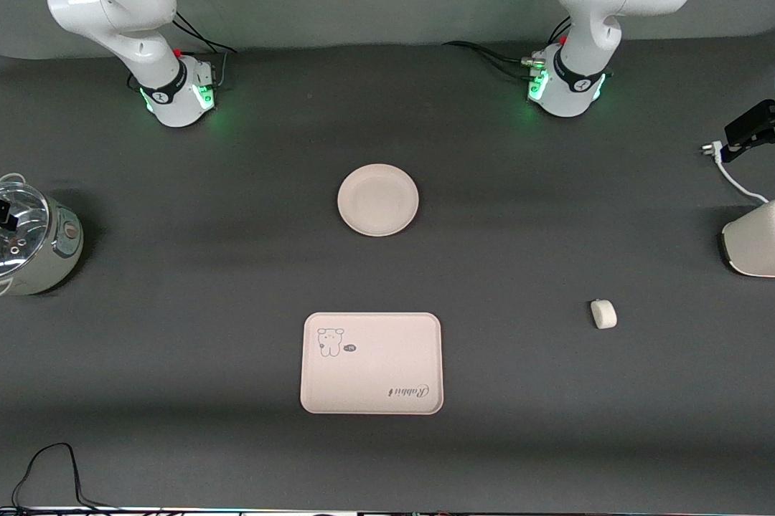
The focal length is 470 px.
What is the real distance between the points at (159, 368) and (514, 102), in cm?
110.4
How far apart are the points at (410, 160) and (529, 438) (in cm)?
69.9
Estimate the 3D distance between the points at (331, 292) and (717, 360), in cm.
84.3
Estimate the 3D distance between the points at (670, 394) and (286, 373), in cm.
80.9
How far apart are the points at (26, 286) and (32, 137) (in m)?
0.47
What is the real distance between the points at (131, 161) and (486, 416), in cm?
107.9
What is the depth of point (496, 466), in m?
0.94
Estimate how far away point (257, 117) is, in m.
1.27
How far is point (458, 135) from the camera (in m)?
1.22
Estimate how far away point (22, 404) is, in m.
1.03
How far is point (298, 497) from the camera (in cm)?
94.0
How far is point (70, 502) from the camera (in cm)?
95.6
